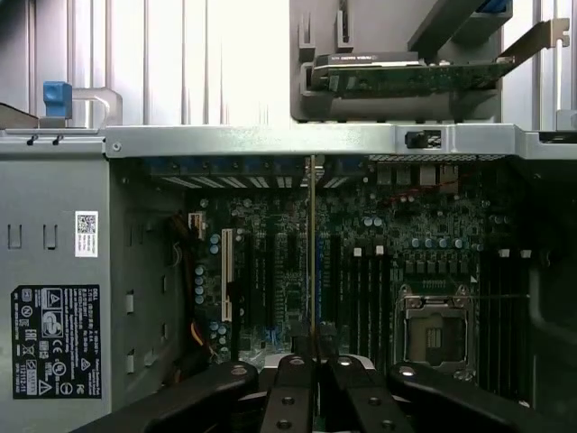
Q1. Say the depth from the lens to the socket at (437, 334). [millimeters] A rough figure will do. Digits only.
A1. 336

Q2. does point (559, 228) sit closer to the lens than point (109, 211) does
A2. no

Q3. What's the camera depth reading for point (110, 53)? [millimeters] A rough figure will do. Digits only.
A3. 360

